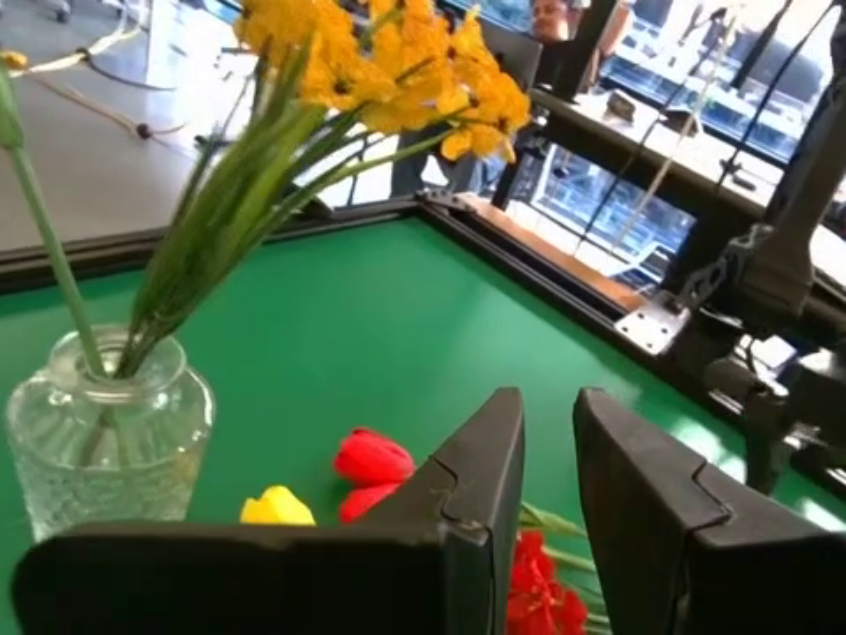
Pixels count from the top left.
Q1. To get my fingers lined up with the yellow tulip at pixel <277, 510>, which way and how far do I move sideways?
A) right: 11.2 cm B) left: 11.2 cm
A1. B) left: 11.2 cm

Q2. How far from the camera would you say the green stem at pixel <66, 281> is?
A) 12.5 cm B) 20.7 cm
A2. B) 20.7 cm

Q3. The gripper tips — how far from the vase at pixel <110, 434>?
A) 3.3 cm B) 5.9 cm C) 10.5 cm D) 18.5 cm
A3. D) 18.5 cm

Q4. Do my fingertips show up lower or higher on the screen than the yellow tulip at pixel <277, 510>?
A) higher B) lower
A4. A) higher

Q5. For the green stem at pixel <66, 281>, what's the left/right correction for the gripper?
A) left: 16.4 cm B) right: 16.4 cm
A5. A) left: 16.4 cm

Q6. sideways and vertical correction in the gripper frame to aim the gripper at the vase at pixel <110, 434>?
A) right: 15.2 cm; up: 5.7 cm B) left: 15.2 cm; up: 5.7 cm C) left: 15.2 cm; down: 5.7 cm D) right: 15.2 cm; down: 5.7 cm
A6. C) left: 15.2 cm; down: 5.7 cm

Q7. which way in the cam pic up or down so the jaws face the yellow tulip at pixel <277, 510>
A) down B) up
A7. A) down

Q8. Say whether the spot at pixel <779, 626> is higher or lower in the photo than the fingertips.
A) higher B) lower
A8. B) lower

